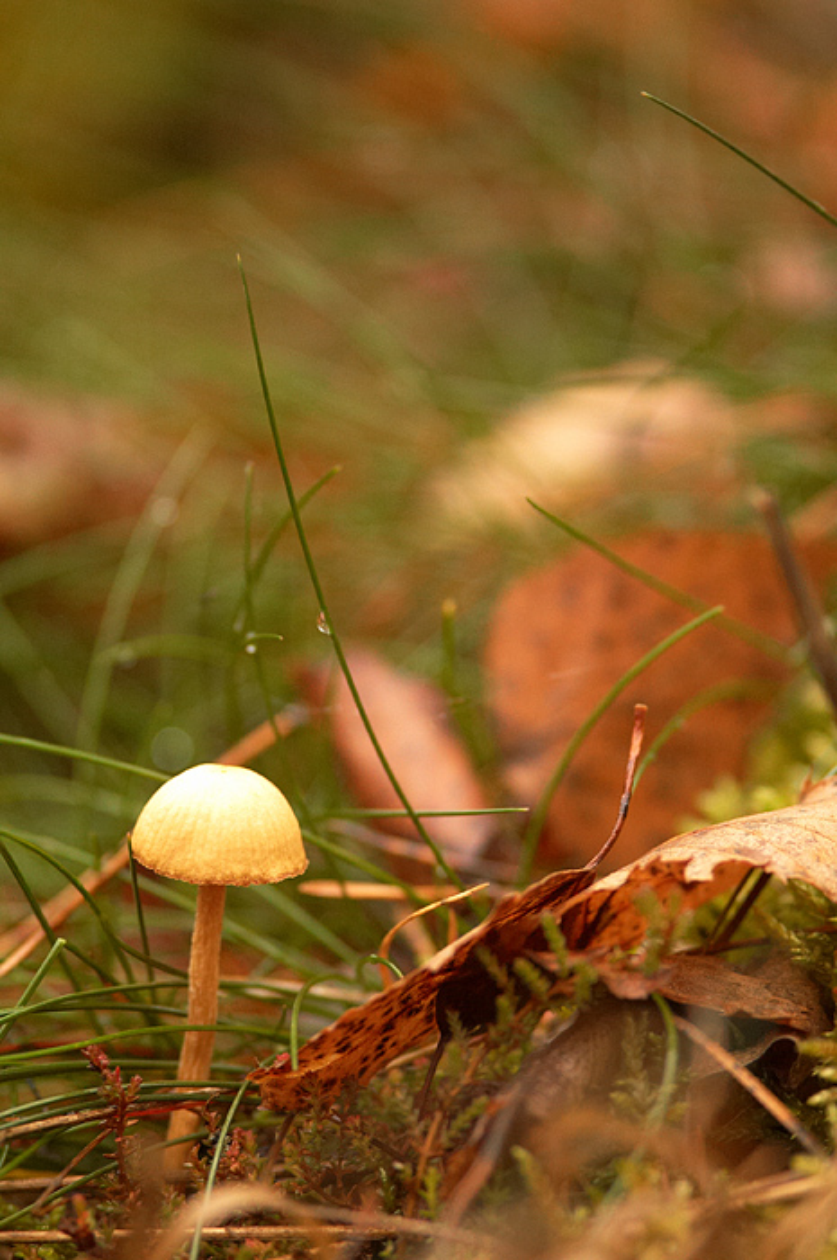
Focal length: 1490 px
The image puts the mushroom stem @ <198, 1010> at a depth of 149 mm.
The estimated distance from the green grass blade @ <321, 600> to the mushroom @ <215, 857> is 30 mm.
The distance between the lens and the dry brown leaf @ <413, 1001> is 137 mm.
